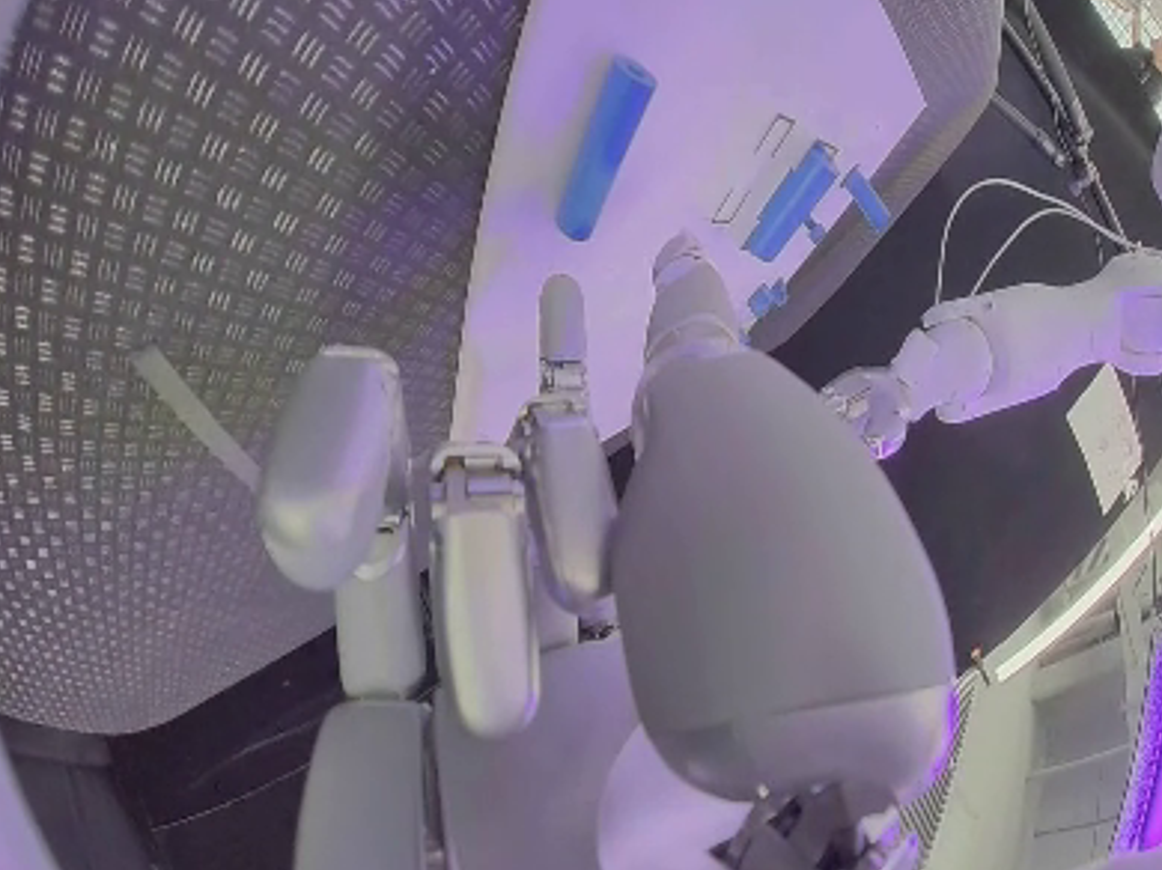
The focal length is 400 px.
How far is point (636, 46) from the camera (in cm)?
10.3
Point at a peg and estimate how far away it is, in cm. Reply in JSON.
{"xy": [606, 147], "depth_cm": 11.0}
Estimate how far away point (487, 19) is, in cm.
7.7
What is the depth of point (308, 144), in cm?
6.9
